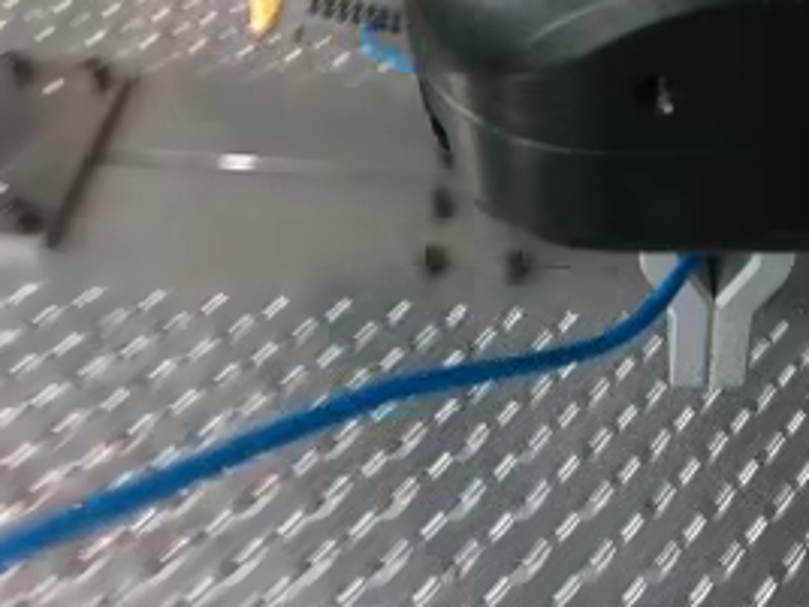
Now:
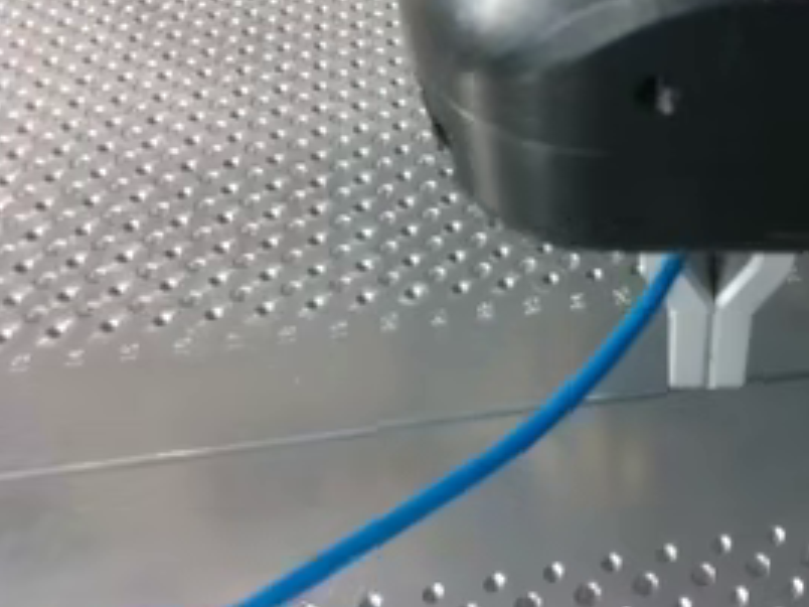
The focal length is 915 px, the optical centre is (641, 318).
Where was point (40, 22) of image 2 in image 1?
out of view
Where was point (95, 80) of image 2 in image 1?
out of view
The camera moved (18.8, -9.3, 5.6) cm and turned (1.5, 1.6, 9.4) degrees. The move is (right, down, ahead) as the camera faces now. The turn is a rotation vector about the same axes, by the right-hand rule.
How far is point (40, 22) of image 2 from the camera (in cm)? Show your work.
Same point in image 1: out of view, so can't triangulate
Estimated depth ≈ 51.7 cm
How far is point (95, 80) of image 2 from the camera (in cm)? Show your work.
Same point in image 1: out of view, so can't triangulate
Estimated depth ≈ 48.4 cm
